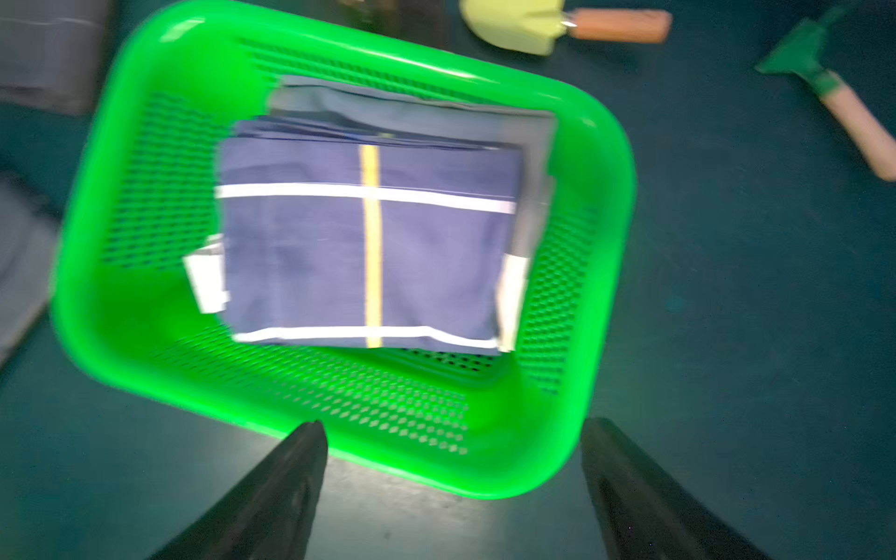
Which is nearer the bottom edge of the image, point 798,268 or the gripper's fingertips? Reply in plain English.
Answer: The gripper's fingertips are nearer the bottom of the image than point 798,268.
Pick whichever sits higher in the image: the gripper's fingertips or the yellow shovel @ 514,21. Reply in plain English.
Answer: The yellow shovel @ 514,21 is higher in the image.
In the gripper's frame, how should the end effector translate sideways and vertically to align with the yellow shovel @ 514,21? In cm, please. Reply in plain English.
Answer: It's 6.6 cm to the right and 15.7 cm up.
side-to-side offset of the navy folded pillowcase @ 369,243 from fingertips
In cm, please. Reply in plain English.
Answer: My estimate is 5.9 cm to the left.
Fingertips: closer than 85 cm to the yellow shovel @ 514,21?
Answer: yep
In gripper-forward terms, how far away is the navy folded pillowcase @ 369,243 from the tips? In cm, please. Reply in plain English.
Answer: Still 15.6 cm.
